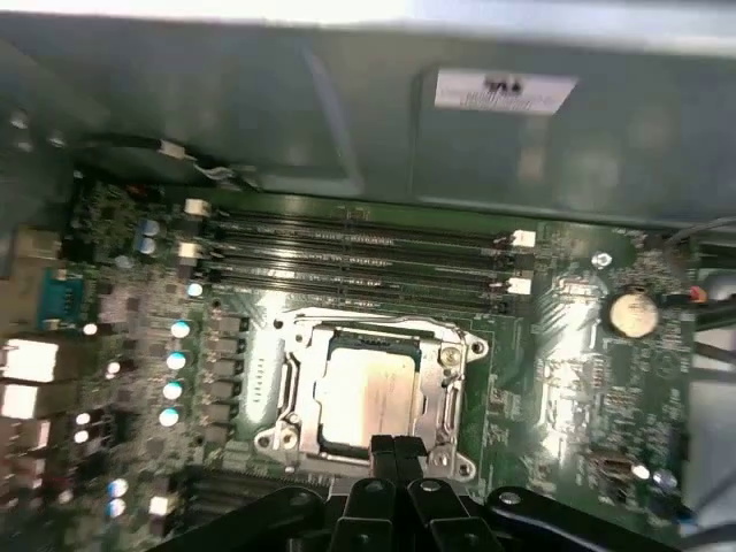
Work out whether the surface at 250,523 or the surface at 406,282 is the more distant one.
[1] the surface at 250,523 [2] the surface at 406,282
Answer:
2
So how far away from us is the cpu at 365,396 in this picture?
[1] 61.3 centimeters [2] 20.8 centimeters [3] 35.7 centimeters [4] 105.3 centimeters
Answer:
2
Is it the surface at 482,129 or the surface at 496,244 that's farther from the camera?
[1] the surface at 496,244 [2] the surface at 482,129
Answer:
1
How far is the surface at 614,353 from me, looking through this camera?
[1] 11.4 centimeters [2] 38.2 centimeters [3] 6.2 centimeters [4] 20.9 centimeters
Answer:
4
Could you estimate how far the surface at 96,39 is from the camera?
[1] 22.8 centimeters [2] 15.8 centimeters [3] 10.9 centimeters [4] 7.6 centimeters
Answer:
3
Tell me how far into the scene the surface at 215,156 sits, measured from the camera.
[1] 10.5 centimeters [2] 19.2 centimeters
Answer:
2
